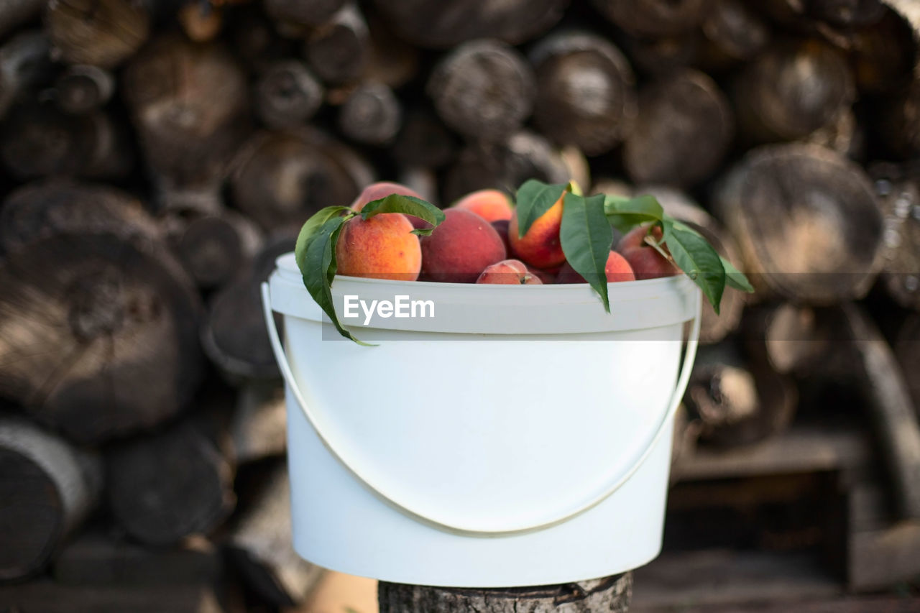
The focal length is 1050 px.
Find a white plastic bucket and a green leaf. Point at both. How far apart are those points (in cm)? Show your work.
White plastic bucket: pixel (483, 427), depth ~ 74.1 cm
Green leaf: pixel (324, 269), depth ~ 72.3 cm
Offset across the image ~ 15.6 cm
Depth offset = 74.1 - 72.3 = 1.8 cm
Total distance = sqrt(offset across the image**2 + depth offset**2) = sqrt(15.6**2 + 1.8**2) = 15.7 cm
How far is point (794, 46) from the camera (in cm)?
130.7
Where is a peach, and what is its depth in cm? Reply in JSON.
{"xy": [460, 248], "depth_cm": 80.1}
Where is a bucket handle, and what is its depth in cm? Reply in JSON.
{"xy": [453, 525], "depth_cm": 74.8}
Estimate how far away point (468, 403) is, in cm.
73.9
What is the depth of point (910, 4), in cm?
128.8
